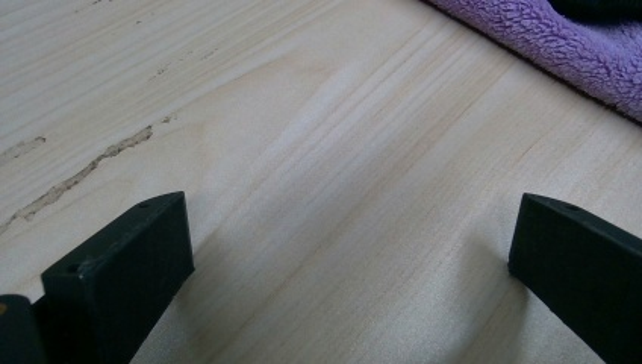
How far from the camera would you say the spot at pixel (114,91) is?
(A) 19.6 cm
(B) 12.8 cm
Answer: (B) 12.8 cm
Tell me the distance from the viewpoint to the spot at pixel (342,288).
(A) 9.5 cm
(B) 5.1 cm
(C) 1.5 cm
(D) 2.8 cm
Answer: (A) 9.5 cm
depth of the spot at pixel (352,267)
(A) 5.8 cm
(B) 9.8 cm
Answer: (B) 9.8 cm
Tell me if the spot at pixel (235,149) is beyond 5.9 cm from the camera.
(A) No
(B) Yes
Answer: (B) Yes
